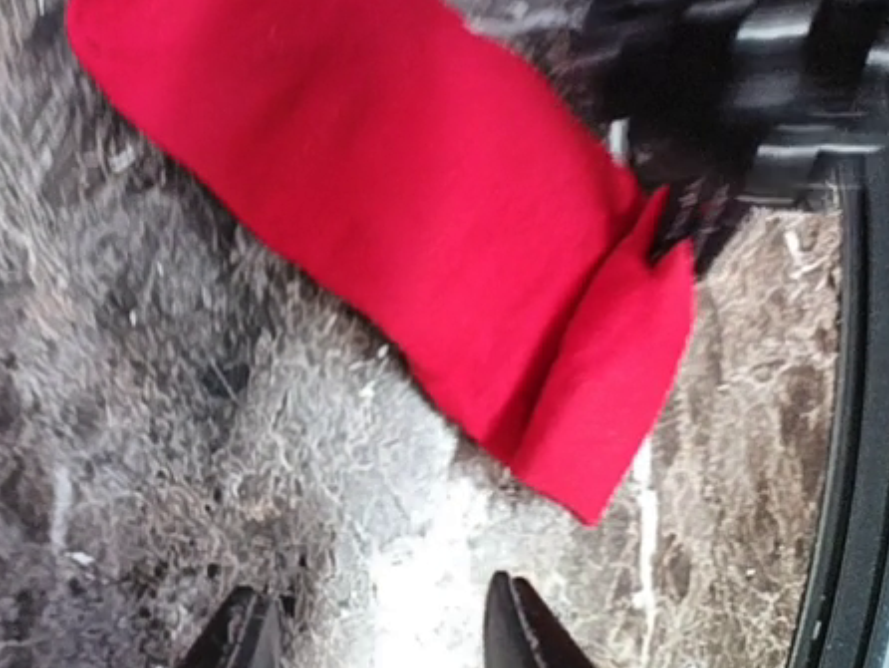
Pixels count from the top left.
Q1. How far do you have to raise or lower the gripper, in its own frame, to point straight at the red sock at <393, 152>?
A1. 4.5 cm up

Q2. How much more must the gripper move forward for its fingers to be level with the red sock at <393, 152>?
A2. approximately 7.8 cm

